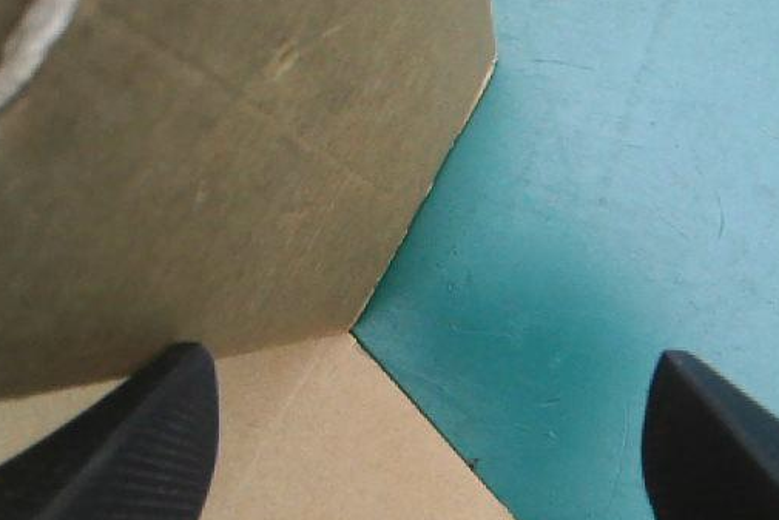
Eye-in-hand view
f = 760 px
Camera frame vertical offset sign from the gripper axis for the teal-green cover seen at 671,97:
up
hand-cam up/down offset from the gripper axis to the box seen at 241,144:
up: 4.4 cm
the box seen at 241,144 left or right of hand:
left
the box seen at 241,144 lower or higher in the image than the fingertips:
higher
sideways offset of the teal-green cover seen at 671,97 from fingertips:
right: 7.5 cm
